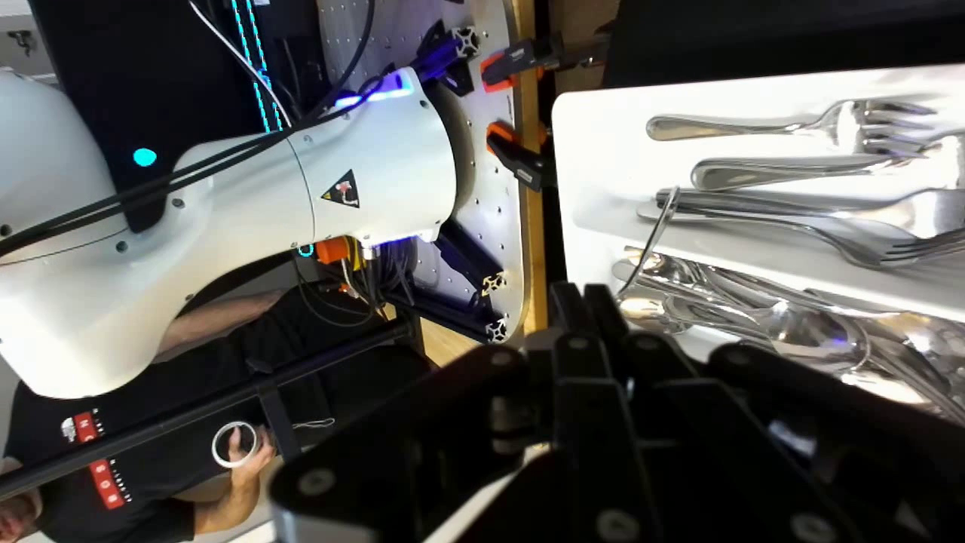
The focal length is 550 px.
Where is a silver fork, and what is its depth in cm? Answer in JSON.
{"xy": [869, 111], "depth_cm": 25.7}
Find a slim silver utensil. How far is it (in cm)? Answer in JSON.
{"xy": [926, 213], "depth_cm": 25.4}
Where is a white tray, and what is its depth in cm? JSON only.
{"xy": [618, 167], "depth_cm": 40.7}
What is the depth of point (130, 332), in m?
0.446
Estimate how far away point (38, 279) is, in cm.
40.2
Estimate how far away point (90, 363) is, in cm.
43.5
